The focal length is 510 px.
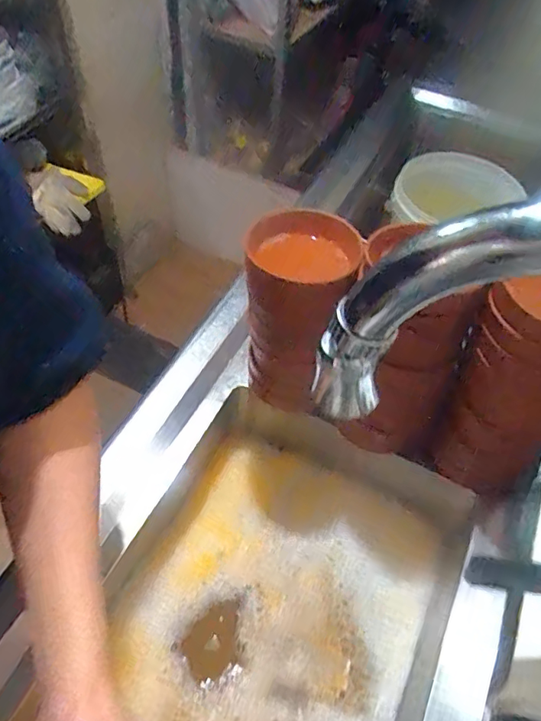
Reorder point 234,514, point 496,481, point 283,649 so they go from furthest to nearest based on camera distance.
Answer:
1. point 234,514
2. point 283,649
3. point 496,481

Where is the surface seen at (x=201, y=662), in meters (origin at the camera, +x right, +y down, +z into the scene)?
(-0.081, 0.352, 0.600)

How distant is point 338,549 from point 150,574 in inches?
9.56

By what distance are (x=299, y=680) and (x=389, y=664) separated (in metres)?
0.108

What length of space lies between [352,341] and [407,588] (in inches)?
22.43

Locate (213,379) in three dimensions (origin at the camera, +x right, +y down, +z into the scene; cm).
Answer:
(-7.4, 2.4, 66.8)

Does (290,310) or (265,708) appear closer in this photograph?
(290,310)

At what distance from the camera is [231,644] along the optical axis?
61.3 centimetres

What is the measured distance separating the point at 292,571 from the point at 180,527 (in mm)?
156

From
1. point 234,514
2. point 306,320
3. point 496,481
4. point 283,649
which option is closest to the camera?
point 306,320

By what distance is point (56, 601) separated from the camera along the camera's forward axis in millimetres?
326

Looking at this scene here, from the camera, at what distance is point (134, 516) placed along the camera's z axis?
2.207ft

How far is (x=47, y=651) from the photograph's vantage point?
1.043 feet

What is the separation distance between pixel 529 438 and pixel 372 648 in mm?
324

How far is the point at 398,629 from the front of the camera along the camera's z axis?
627 millimetres

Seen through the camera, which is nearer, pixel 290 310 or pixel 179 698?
pixel 290 310

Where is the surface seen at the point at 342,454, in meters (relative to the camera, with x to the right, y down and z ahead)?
(0.104, 0.135, 0.739)

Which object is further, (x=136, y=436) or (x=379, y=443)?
(x=136, y=436)

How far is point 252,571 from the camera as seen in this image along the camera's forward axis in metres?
0.662

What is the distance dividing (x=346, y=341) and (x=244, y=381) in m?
0.482

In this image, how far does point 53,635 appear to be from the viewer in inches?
12.63

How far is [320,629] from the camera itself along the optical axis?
0.630m

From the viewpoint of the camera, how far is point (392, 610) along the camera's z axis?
0.639 meters
